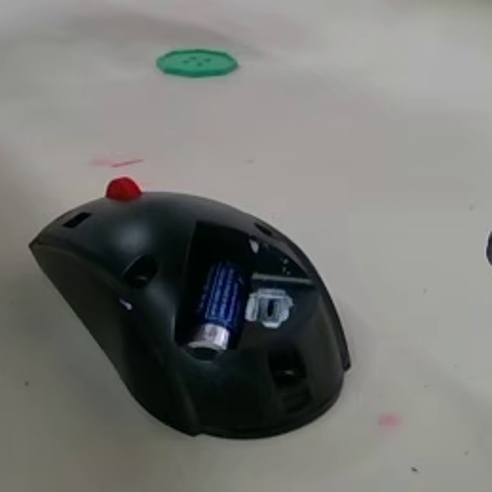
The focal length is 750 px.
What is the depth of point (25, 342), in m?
0.212
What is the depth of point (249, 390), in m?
0.177
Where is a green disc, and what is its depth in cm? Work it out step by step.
Position in the image: (192, 61)
Endpoints: (158, 63), (236, 63)
Size in pixels = 236 - 158 = 78 px
Real size ≈ 4.6 cm
Distance = focal length × real size / size in pixels = 750 × 4.6 / 78 = 44.2 cm
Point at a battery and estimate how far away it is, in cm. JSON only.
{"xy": [223, 302], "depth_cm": 19.1}
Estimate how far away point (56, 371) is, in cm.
20.0
